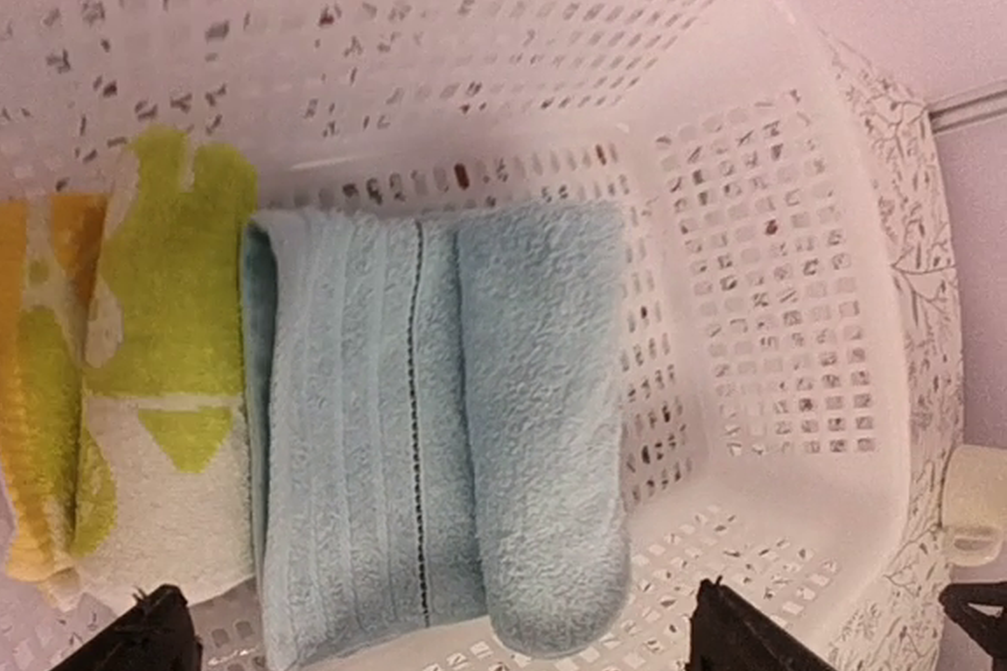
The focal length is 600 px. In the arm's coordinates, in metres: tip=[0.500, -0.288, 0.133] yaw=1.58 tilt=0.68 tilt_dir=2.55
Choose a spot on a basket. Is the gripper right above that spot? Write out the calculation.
Basket: pixel (764, 342)
Spot straight below the gripper: (334, 530)
Gap right in the picture: about 0.201 m
Gap up in the picture: about 0.059 m
Picture right, in the arm's axes = (cos(yaw), sin(yaw)) = (cos(1.58), sin(1.58)) = (-0.009, 1.000)
Picture up, in the arm's axes = (-sin(yaw), cos(yaw)) = (-1.000, -0.009)
Move = gap right * picture right + gap up * picture up = 0.201 * (-0.009, 1.000) + 0.059 * (-1.000, -0.009) = (-0.061, 0.200) m
New position = tip + move = (0.500, -0.288) + (-0.061, 0.200) = (0.439, -0.088) m
Distance to move = sqrt((-0.061)^2 + 0.200^2) = 0.209 m
Lined up (within 0.02 m)? 0.209 >= 0.02, so no
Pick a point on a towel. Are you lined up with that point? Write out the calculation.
Towel: pixel (163, 433)
Spot straight below the gripper: (334, 530)
Gap right in the picture: about -0.048 m
Gap up in the picture: about 0.029 m
Picture right, in the arm's axes = (cos(yaw), sin(yaw)) = (cos(1.58), sin(1.58)) = (-0.009, 1.000)
Picture up, in the arm's axes = (-sin(yaw), cos(yaw)) = (-1.000, -0.009)
Move = gap right * picture right + gap up * picture up = -0.048 * (-0.009, 1.000) + 0.029 * (-1.000, -0.009) = (-0.029, -0.048) m
New position = tip + move = (0.500, -0.288) + (-0.029, -0.048) = (0.471, -0.336) m
Distance to move = sqrt((-0.029)^2 + (-0.048)^2) = 0.056 m
Lined up (within 0.02 m)? 0.056 >= 0.02, so no
